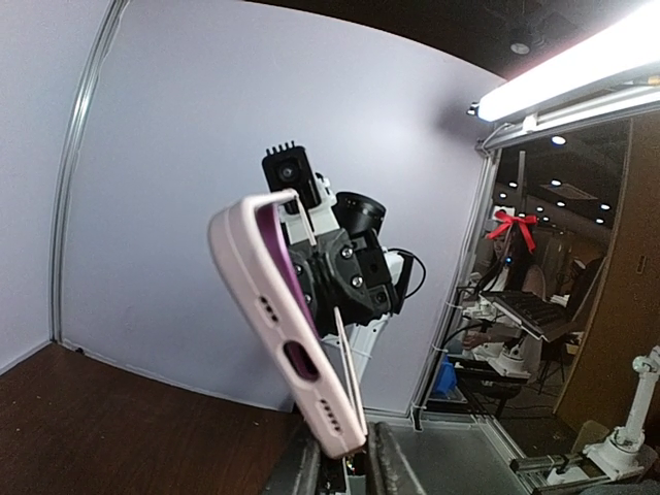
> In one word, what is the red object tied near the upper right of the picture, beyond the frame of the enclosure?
Bow
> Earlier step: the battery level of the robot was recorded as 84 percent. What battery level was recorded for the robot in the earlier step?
The recorded battery level was 84 percent.
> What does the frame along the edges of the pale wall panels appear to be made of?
Silvery metal
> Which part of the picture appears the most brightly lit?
The upper right
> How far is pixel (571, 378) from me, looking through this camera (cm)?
245.0 cm
